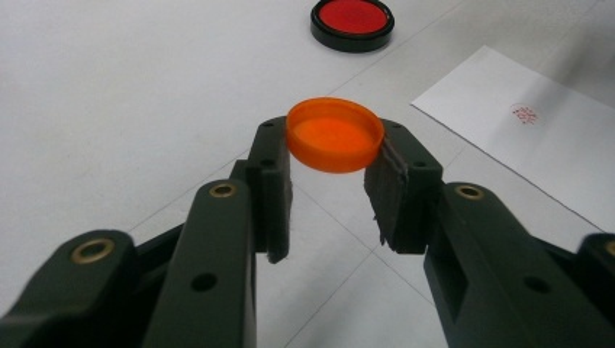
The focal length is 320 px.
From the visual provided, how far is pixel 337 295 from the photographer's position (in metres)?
0.139

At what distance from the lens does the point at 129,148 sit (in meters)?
0.182

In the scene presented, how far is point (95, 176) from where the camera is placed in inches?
6.68

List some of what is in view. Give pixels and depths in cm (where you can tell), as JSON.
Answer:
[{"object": "small orange cap", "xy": [334, 134]}, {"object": "small red imprint", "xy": [524, 113], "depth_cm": 21.4}]

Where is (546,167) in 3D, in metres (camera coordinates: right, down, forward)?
(0.144, -0.004, 0.187)

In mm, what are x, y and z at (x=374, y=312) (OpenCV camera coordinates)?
(30, 60, 136)

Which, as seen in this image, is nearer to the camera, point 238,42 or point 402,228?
point 402,228

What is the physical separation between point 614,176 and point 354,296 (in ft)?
0.577

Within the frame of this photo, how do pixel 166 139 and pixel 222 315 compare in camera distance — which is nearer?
pixel 222 315

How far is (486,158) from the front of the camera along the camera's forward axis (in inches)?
7.46

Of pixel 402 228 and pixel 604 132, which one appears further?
pixel 604 132

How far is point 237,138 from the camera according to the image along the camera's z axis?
190 mm

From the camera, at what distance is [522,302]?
4.7cm

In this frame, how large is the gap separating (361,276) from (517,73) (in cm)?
20.8

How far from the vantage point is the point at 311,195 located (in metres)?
0.169

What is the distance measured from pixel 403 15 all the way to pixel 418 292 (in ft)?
0.800

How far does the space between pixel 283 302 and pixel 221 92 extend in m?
0.144

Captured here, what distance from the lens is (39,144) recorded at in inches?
7.10
